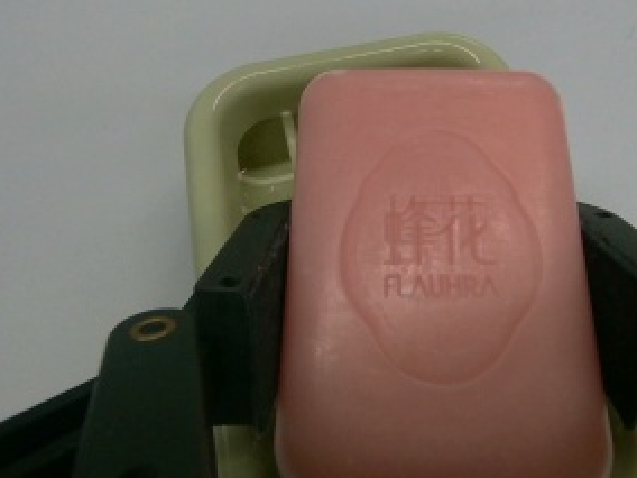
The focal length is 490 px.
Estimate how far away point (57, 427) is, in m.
0.062
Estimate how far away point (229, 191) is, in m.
0.114
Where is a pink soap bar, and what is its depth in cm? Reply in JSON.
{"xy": [442, 384], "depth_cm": 6.4}
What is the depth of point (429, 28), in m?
0.173
